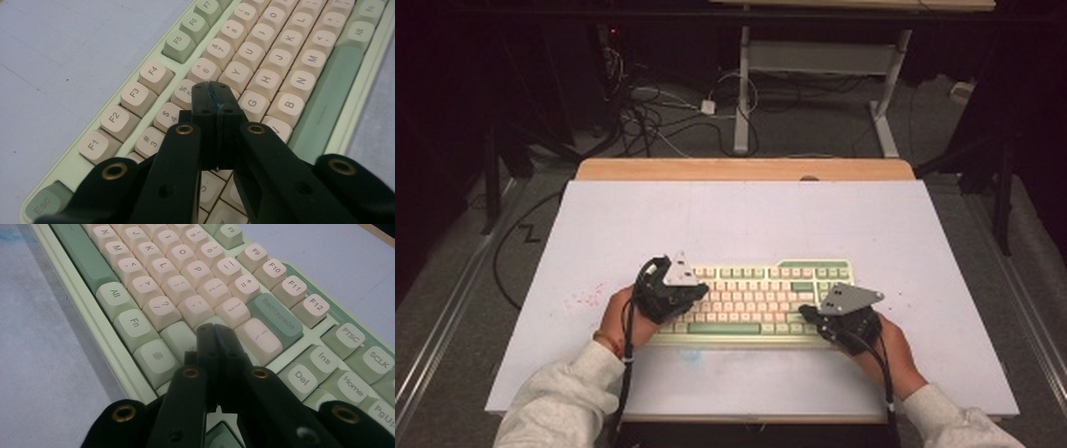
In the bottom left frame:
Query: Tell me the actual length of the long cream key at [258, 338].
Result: 0.025 meters
